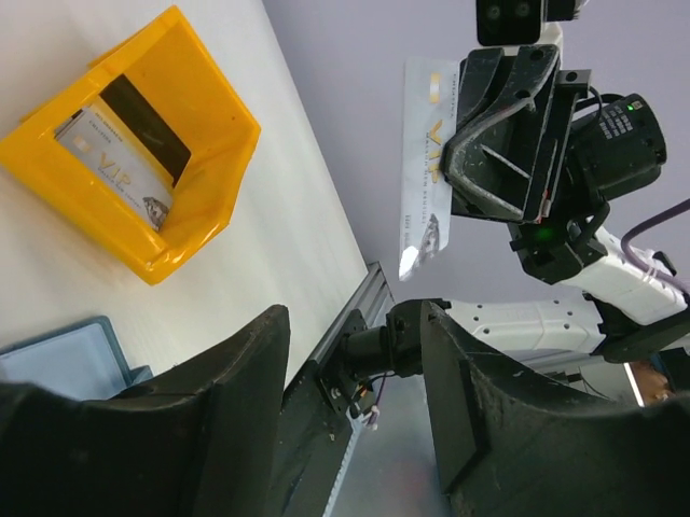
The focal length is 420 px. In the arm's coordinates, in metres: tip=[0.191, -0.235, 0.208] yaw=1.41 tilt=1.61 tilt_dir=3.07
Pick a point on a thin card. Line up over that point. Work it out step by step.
Thin card: at (432, 80)
Going straight down, the gripper lands at: (21, 421)
Gap right in the image ≈ -0.033 m (measured parallel to the ground, though from here the point appears right of the landing spot)
Gap up in the image ≈ 0.072 m
Image right, in the arm's axes = (cos(yaw), sin(yaw)) = (cos(1.41), sin(1.41)) = (0.160, 0.987)
Image up, in the arm's axes = (-sin(yaw), cos(yaw)) = (-0.987, 0.160)
Move = gap right · image right + gap up · image up = -0.033 · (0.160, 0.987) + 0.072 · (-0.987, 0.160) = (-0.076, -0.021) m
Target = tip + move = (0.191, -0.235) + (-0.076, -0.021) = (0.115, -0.256) m
Length of the move = √((-0.076)² + (-0.021)²) = 0.079 m
Lined up already (within 0.02 m)? 0.079 ≥ 0.02, so no
